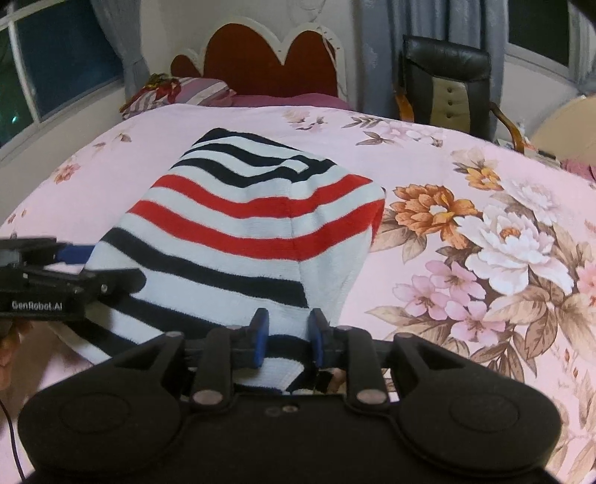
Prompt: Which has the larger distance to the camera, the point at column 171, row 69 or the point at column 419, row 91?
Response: the point at column 171, row 69

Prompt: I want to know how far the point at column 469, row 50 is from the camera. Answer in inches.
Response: 32.9 inches

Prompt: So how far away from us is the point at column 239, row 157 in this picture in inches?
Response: 10.8 inches

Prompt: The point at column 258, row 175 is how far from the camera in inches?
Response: 10.0 inches

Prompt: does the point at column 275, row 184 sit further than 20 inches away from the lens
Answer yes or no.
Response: no

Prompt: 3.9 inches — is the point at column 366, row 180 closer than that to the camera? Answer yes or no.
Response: no

